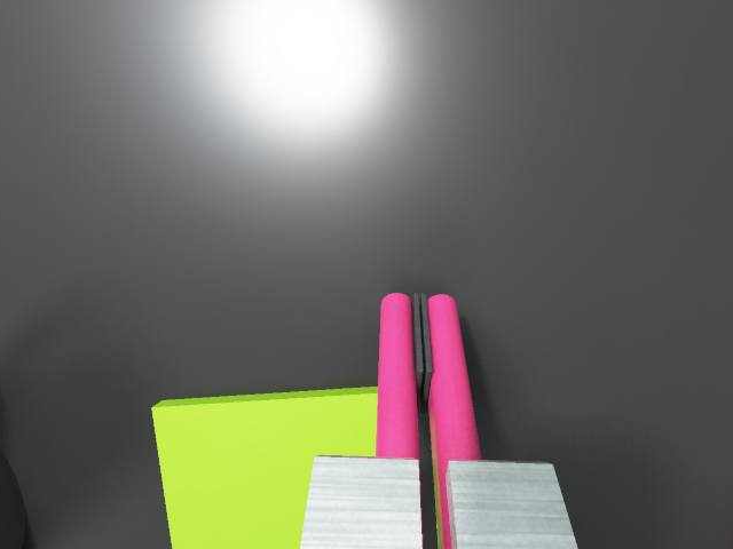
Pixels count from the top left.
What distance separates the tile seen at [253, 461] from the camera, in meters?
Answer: Approximately 0.151 m.
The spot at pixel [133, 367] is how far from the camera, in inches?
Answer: Approximately 6.3 in.
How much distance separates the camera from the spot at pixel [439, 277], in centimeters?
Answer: Approximately 14.4 cm.
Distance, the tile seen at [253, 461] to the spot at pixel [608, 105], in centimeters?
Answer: Approximately 15.9 cm.
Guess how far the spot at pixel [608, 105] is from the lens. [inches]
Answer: Approximately 5.2 in.
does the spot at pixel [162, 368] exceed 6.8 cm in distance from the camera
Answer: Yes.
